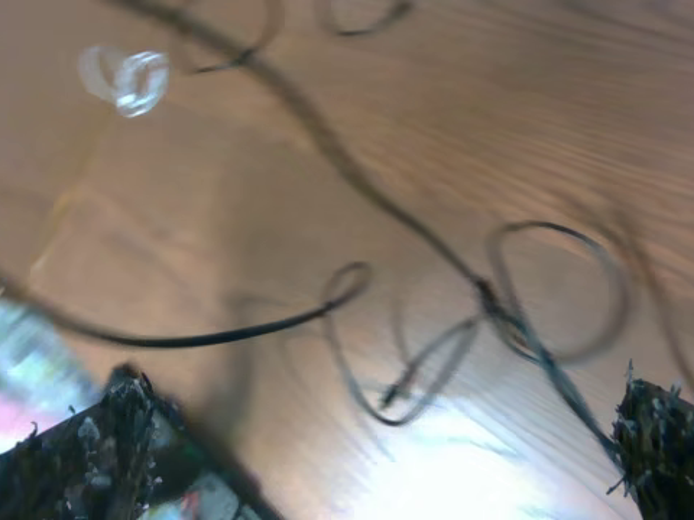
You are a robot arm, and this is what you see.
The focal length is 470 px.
Q: Can you estimate how far the spot at (223, 335) is from the spot at (314, 233)?
[a] 0.262 meters
[b] 0.183 meters
A: b
Q: Can you estimate how far the spot at (140, 120) is from the spot at (555, 214)?
[a] 1.815 meters
[b] 0.699 meters
[c] 1.126 meters
A: b
Q: Can you estimate how far the spot at (3, 383) is from the spot at (114, 142)?
[a] 0.538 meters
[b] 2.584 meters
[c] 1.532 meters
[d] 0.908 meters
A: a
Q: Estimate depth: the spot at (498, 70).
[a] 0.680 meters
[b] 0.334 meters
[c] 0.476 meters
[d] 0.234 meters
A: c
Q: If I'm looking through this camera, how far away is the spot at (114, 142)?
[a] 0.196 meters
[b] 0.846 meters
[c] 0.319 meters
[d] 0.519 meters
A: b
